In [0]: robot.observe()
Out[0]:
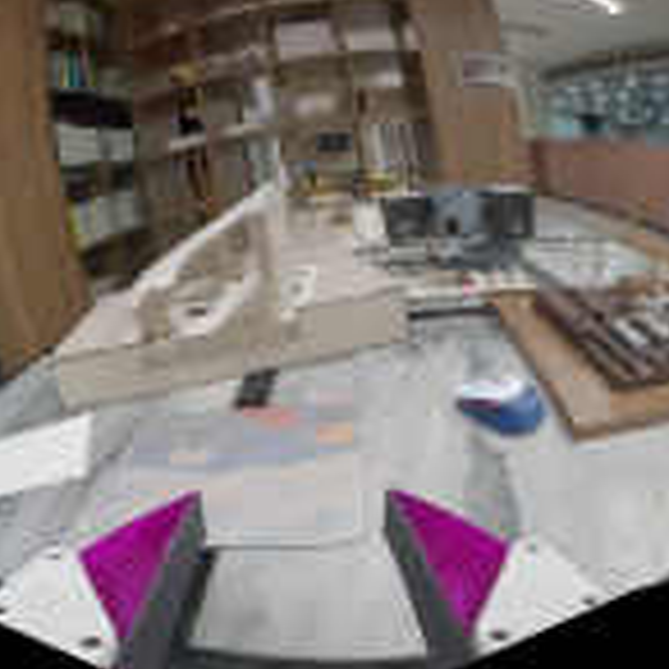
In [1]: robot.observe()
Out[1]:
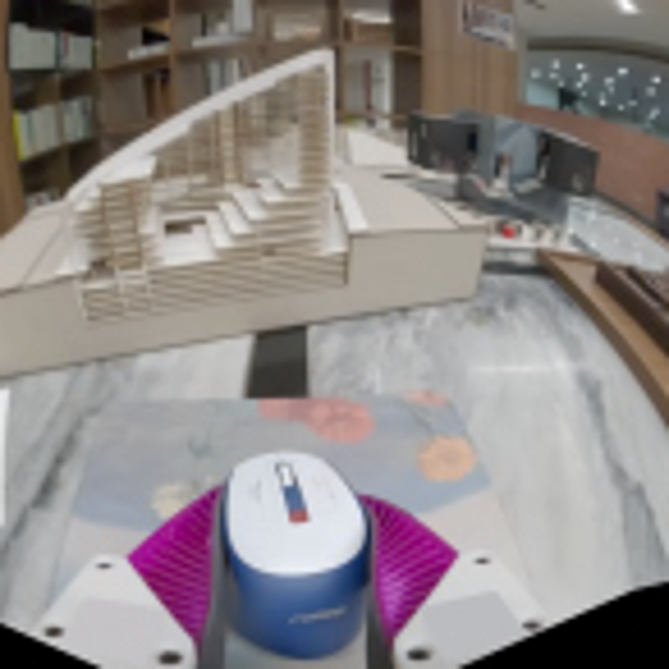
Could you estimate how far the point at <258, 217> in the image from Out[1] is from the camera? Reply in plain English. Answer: It's about 12.2 in away.
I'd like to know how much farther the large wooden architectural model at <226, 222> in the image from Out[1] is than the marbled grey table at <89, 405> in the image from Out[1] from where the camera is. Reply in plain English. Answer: It's 2.8 in deeper.
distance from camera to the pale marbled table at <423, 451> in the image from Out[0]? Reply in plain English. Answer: The depth is 15.0 in.
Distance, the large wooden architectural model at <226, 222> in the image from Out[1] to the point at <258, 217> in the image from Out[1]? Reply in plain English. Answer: 1.6 in or so.
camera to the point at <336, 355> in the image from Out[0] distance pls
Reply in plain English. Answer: Maybe 23.4 in.
